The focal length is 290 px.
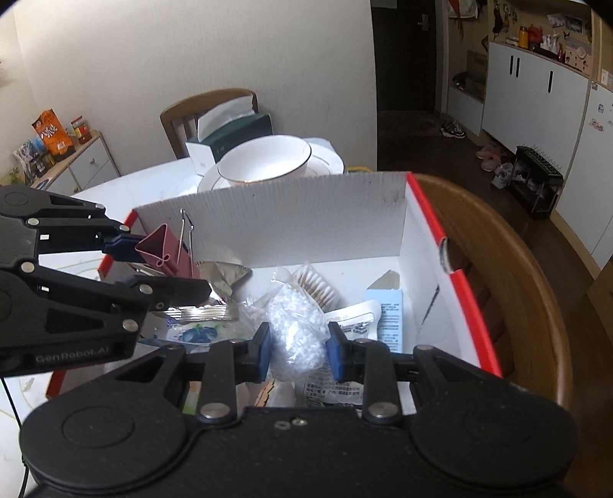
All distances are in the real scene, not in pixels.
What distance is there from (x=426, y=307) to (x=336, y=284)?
10.5 centimetres

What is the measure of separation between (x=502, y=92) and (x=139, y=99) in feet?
7.536

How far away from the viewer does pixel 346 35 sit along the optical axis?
86.1 cm

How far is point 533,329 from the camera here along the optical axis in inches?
8.36

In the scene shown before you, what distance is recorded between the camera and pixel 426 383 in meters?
0.070

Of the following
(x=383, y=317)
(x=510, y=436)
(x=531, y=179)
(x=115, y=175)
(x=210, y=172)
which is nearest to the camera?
(x=510, y=436)

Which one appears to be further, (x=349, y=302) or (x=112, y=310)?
(x=349, y=302)

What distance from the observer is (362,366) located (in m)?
0.096

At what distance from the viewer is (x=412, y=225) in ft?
0.786

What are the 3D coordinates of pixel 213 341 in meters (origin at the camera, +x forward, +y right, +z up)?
(0.215, -0.070, -0.064)

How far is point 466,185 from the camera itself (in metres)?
1.631

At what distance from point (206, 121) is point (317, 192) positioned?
0.309m

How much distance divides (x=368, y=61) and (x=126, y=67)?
1034mm

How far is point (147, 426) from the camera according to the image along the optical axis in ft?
0.148

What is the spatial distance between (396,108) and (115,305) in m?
3.045

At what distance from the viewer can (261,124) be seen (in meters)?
0.487

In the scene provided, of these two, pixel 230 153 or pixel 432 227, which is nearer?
pixel 432 227

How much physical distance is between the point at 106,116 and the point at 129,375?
1447 mm

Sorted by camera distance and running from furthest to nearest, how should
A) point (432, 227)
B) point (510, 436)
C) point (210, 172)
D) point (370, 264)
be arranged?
point (210, 172) → point (370, 264) → point (432, 227) → point (510, 436)

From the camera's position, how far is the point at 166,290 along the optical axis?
0.458 feet

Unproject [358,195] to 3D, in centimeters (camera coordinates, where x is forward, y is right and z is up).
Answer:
(25.2, 5.2, 6.1)

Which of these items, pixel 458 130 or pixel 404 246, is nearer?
pixel 404 246

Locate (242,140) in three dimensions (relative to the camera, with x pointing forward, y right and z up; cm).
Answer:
(47.1, -10.4, 21.7)
